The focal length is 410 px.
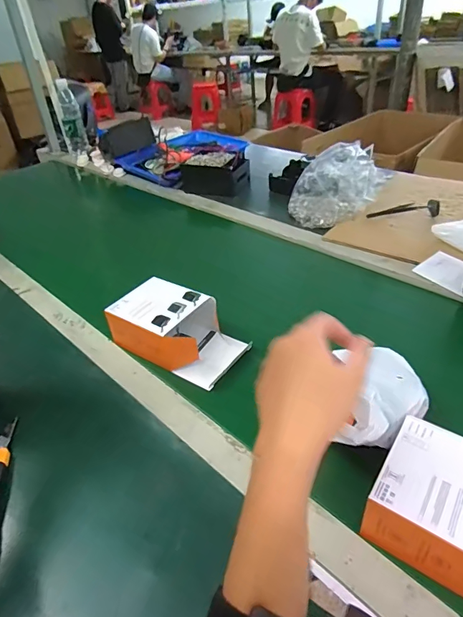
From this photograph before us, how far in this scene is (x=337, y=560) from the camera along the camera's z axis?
13.26 inches

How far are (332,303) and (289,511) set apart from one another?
589mm

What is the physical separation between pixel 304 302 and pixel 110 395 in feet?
1.472

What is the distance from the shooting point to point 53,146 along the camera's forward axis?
1.418m

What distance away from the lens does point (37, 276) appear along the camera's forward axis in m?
1.709

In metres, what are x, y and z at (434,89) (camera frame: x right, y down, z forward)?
(0.851, -0.917, 1.705)

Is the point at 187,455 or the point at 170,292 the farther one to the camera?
the point at 170,292

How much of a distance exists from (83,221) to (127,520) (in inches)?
58.14

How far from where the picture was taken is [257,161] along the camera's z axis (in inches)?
40.84

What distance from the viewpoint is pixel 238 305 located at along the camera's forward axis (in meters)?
1.000

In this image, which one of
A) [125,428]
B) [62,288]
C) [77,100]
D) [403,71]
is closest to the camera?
[125,428]

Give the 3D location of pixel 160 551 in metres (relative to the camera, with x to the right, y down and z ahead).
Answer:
(-0.060, 0.208, 0.349)

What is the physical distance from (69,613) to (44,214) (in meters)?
1.465

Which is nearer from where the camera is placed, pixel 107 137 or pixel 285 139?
pixel 107 137

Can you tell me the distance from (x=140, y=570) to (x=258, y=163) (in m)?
0.928

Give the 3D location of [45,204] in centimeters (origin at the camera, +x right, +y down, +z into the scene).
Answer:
(-68.6, -38.5, 150.3)

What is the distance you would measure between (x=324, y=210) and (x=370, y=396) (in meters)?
0.523

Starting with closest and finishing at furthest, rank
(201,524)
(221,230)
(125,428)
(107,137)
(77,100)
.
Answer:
(201,524) → (125,428) → (221,230) → (107,137) → (77,100)

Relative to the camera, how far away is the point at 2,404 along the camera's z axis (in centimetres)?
52.6

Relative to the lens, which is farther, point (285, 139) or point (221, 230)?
point (285, 139)

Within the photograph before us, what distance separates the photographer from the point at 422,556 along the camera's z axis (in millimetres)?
317

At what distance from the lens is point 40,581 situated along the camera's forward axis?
339mm

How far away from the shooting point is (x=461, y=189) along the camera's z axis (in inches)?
34.39
